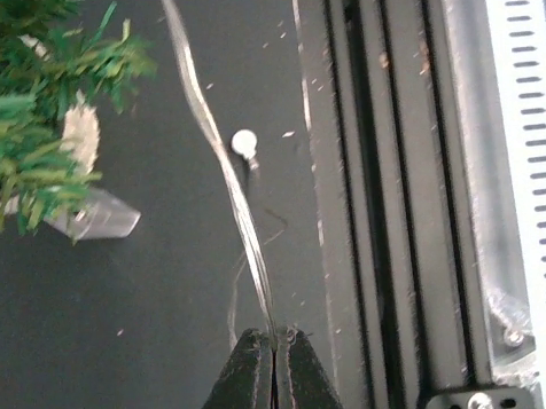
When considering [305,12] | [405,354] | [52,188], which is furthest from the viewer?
[305,12]

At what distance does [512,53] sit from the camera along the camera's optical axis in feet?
1.014

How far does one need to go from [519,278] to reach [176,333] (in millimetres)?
230

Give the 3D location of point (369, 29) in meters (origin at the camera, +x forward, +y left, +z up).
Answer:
(0.312, -0.068, 0.122)

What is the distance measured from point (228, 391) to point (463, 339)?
0.275 m

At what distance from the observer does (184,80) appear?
1.006 feet

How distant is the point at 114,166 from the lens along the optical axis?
0.302 m

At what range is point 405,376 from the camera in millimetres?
294

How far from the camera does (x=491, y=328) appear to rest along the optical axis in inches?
11.62

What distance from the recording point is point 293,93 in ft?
1.006

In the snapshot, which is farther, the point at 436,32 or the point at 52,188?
the point at 436,32

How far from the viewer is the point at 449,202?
0.308m

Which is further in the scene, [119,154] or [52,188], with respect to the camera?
[119,154]

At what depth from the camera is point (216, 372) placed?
0.295 m

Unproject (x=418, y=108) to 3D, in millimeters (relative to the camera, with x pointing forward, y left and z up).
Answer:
(307, -99, 66)

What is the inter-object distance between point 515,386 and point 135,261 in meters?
0.259

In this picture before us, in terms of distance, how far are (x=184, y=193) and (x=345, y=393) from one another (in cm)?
17.0
